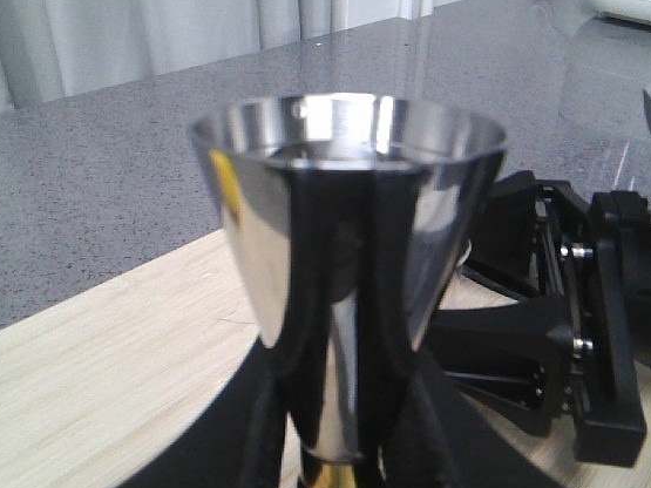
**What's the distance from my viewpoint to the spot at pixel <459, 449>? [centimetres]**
8 cm

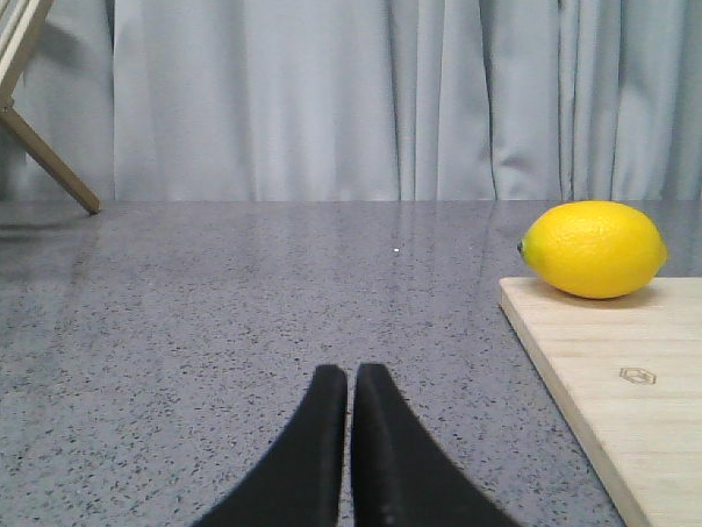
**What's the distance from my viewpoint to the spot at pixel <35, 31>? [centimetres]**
57 cm

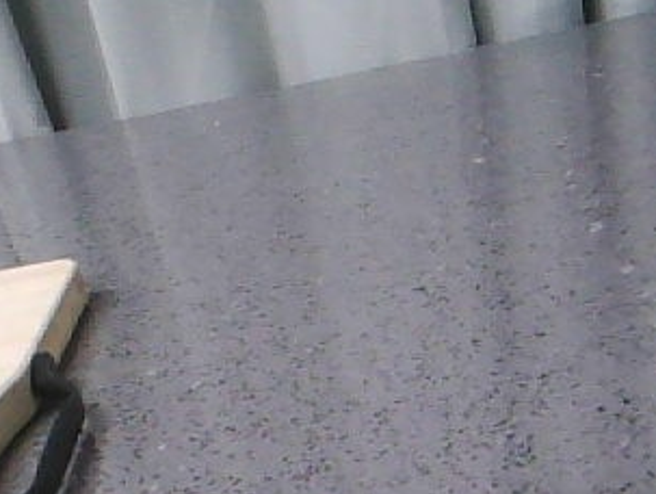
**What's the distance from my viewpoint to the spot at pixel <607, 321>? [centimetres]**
33 cm

